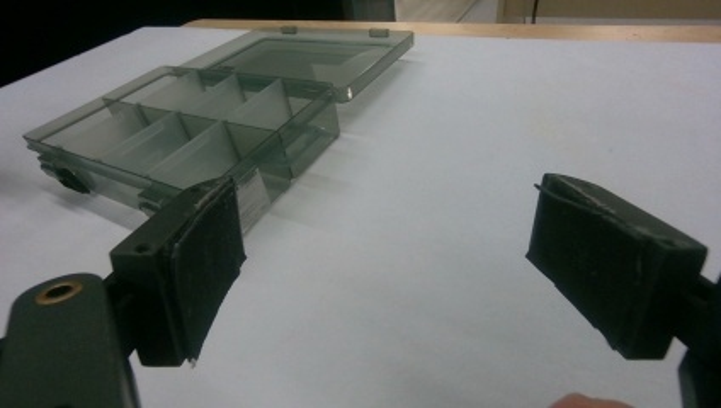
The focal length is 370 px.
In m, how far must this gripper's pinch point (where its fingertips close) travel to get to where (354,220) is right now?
0.106

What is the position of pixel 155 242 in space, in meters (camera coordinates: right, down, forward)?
(-0.038, 0.007, 0.068)

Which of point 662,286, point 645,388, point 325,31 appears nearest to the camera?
point 662,286

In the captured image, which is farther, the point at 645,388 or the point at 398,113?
the point at 398,113

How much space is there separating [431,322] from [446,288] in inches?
0.76

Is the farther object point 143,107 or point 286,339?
point 143,107

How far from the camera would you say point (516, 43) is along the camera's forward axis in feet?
1.202

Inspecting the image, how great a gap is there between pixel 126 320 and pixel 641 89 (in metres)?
0.342

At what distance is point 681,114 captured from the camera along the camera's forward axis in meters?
0.242

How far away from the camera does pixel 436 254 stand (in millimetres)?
191

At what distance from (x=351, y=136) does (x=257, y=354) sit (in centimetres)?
17.3

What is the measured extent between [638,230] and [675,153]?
0.203 m

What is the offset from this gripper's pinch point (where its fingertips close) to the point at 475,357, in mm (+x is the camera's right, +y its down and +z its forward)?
(38, 56, 37)

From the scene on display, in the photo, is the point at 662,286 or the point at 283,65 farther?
the point at 283,65

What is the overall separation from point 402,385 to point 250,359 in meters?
0.067

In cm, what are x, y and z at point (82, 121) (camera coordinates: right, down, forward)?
(-22.4, -6.6, 29.6)

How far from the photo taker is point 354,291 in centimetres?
18.1

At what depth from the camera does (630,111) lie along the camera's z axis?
255mm

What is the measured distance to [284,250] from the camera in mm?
208

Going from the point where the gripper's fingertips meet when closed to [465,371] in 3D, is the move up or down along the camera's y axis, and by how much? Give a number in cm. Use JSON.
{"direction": "down", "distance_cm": 6.0}

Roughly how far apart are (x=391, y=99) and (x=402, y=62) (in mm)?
78

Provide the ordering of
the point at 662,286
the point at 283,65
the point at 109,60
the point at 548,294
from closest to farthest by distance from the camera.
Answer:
the point at 662,286, the point at 548,294, the point at 283,65, the point at 109,60

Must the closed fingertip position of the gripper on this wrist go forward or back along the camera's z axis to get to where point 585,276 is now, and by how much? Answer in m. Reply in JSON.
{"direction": "back", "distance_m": 0.032}

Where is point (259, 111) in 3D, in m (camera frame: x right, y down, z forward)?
(-0.073, -0.067, 0.267)

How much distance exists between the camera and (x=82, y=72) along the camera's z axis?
503mm

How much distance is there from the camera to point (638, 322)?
6.9 cm

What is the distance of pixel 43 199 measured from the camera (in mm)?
283
